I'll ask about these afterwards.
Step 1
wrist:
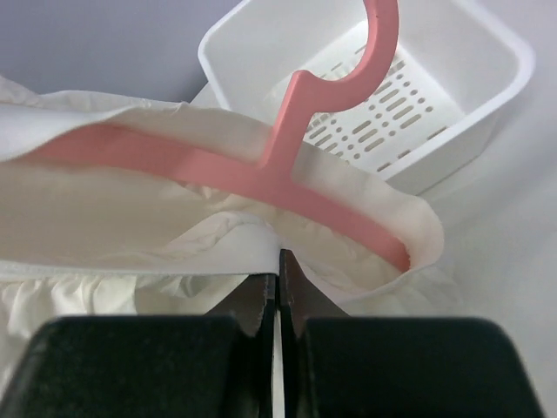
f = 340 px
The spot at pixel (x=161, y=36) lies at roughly 0.62 metres from the camera.
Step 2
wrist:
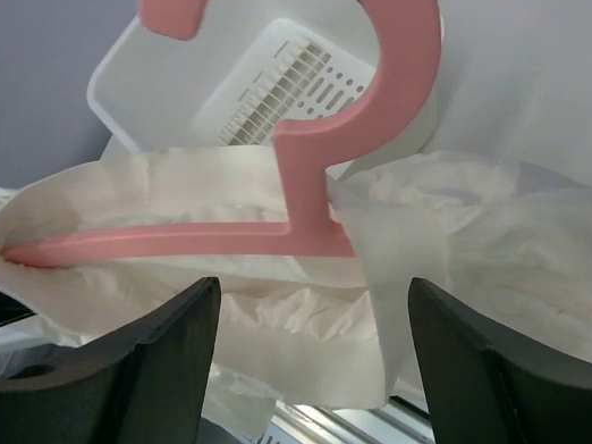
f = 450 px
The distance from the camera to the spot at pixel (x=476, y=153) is 0.49 metres.
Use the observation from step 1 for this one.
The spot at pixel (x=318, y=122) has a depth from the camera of 0.53 metres.
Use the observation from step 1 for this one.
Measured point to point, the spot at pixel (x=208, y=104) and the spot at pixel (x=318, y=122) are 0.27 metres apart.
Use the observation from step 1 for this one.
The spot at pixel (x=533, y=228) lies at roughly 0.40 metres from the camera.
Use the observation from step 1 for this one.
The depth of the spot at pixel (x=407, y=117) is 0.48 metres.
